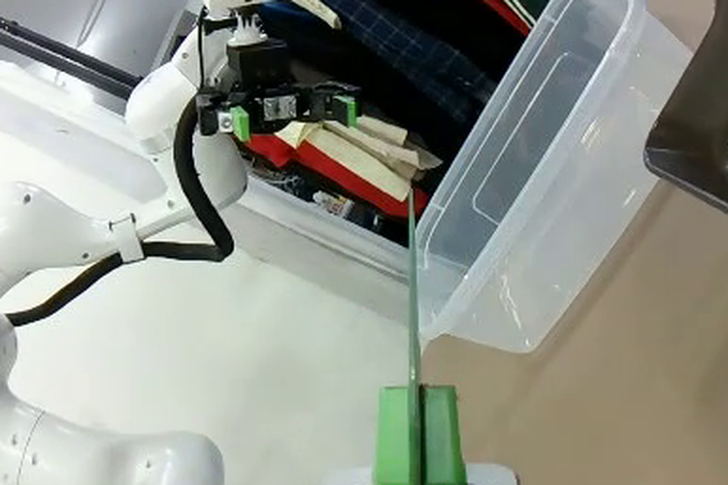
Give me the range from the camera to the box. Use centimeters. 48.1 cm.
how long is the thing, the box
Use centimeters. 29.1 cm.
